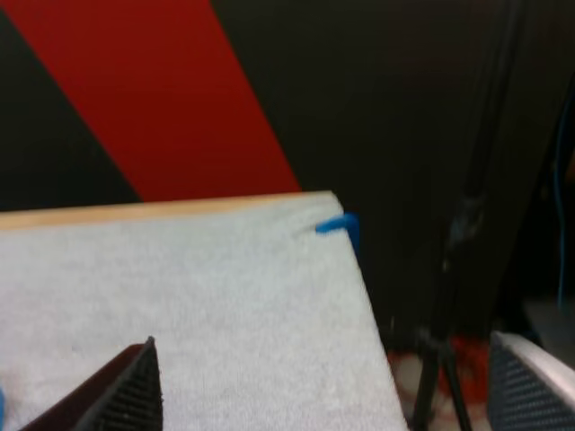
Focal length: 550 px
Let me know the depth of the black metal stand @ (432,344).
~106.7 cm.
